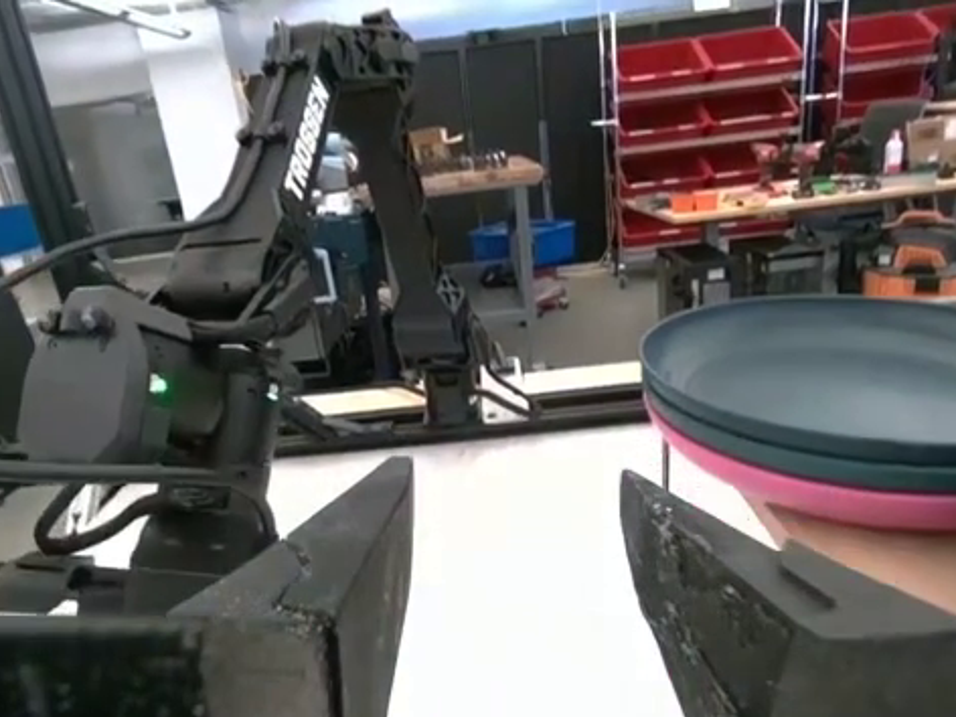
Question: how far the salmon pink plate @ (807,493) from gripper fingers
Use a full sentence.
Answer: The salmon pink plate @ (807,493) is located 0.183 m from the end effector's fingertips.

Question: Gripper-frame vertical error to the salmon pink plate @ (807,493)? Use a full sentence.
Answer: The up/down offset of the salmon pink plate @ (807,493) from the tool axis, in the gripper frame, is 0.073 m down.

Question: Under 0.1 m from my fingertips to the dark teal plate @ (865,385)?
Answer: Nope

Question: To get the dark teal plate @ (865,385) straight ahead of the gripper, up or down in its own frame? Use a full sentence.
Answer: For pointing at the dark teal plate @ (865,385), the required vertical shift in gripper coordinates is down.

